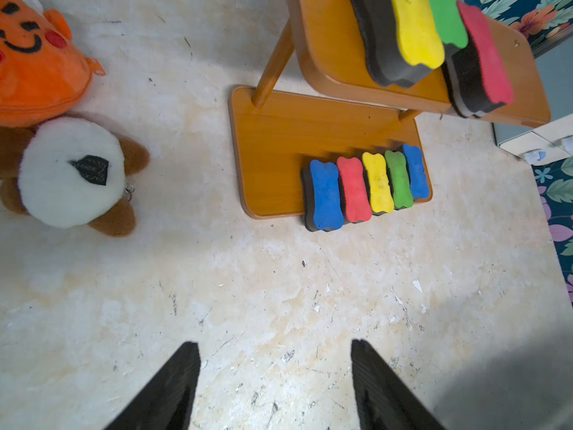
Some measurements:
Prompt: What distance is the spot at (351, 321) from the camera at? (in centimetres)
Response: About 27.2 centimetres.

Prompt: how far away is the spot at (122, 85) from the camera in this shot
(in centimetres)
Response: Close to 21.5 centimetres.

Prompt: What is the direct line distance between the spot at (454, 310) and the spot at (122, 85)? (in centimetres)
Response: About 48.3 centimetres, straight-line.

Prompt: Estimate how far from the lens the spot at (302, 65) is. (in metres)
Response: Its depth is about 0.129 metres.

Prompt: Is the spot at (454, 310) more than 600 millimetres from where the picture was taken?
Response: no

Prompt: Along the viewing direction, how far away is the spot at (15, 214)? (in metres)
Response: It's about 0.166 metres away.

